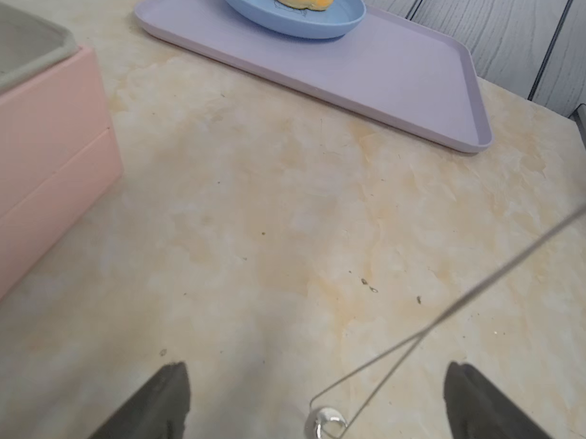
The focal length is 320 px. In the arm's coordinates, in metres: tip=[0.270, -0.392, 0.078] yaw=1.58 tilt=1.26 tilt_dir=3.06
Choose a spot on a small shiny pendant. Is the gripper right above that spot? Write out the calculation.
Small shiny pendant: pixel (326, 420)
Where the gripper would land: (271, 419)
Gap right in the image ≈ 0.026 m
Gap up in the image ≈ 0.001 m
Image right, in the arm's axes = (cos(yaw), sin(yaw)) = (cos(1.58), sin(1.58)) = (-0.009, 1.000)
Image up, in the arm's axes = (-sin(yaw), cos(yaw)) = (-1.000, -0.009)
Move = gap right * image right + gap up * image up = 0.026 * (-0.009, 1.000) + 0.001 * (-1.000, -0.009) = (-0.001, 0.026) m
New position = tip + move = (0.270, -0.392) + (-0.001, 0.026) = (0.269, -0.366) m
Length of the move = sqrt((-0.001)^2 + 0.026^2) = 0.026 m
Lined up (within 0.02 m)? 0.026 >= 0.02, so no
